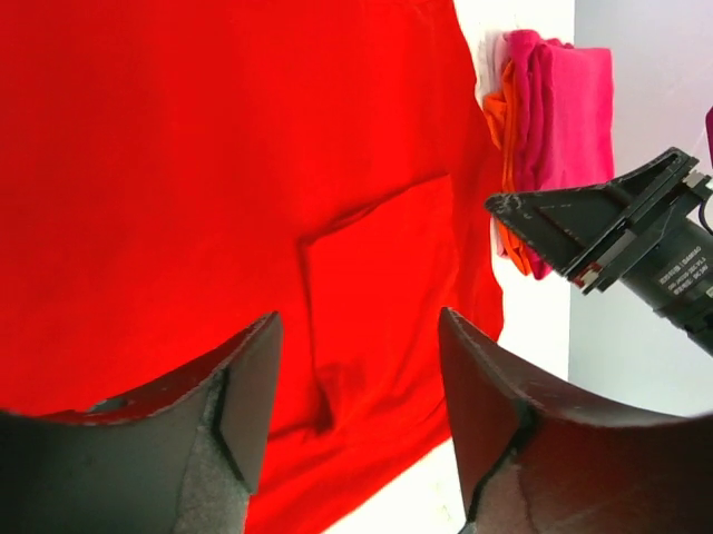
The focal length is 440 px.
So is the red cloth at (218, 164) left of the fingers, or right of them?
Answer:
left
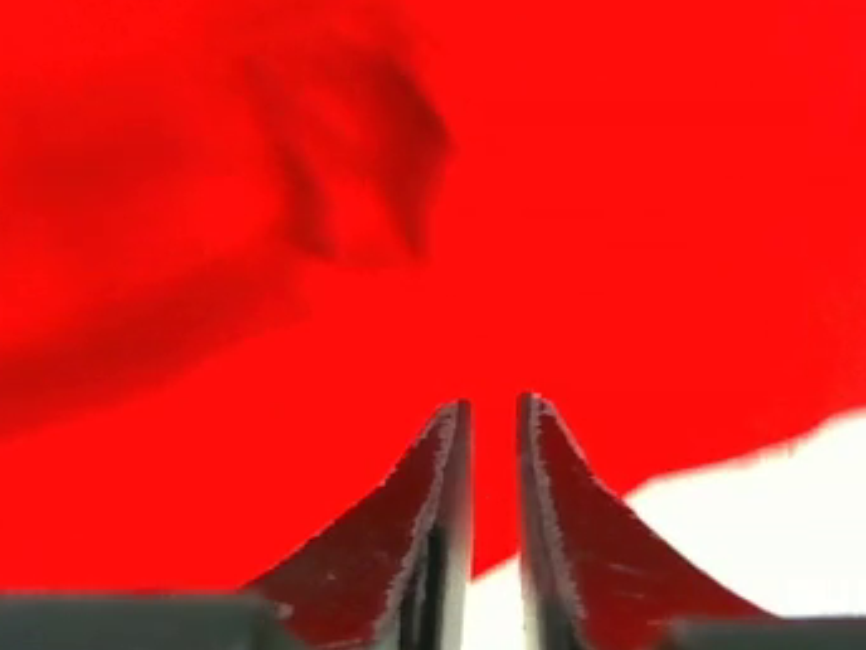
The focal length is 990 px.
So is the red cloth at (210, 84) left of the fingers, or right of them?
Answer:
left
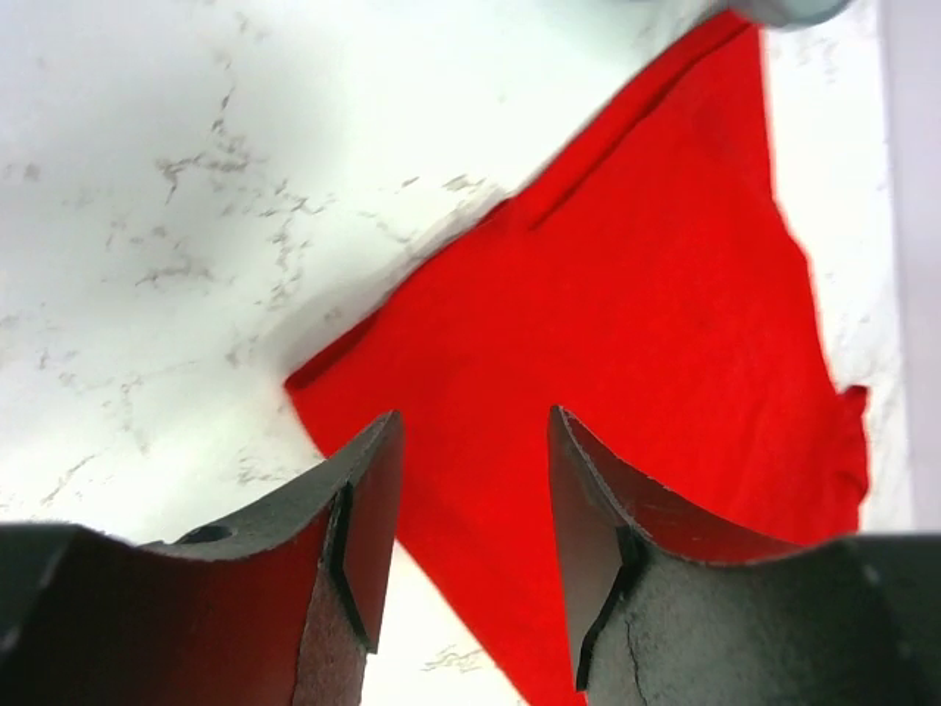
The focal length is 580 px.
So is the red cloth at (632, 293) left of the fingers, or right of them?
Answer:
right
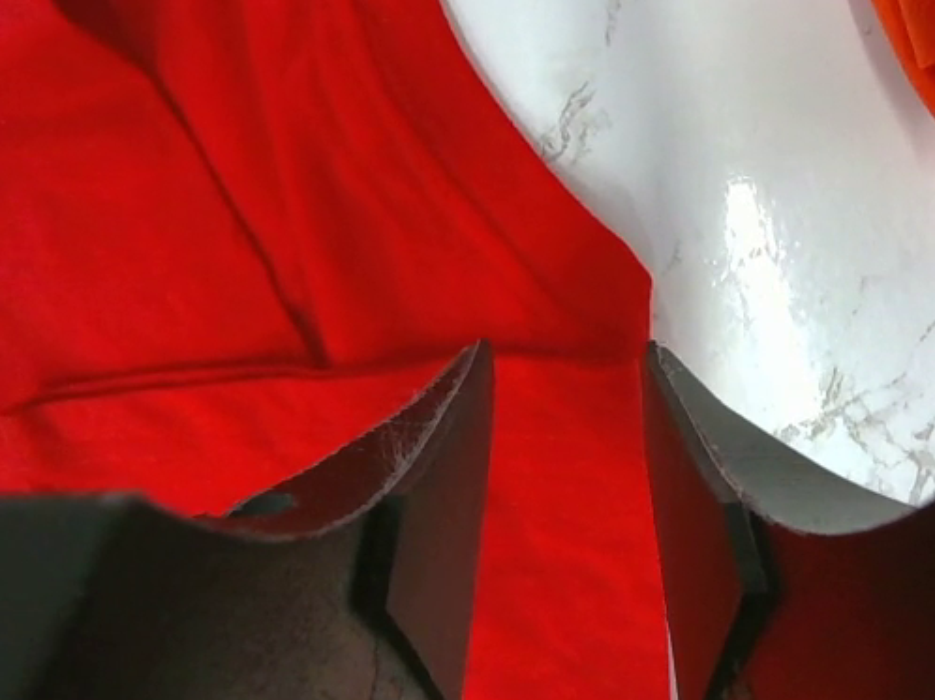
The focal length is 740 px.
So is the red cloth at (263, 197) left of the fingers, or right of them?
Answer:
left
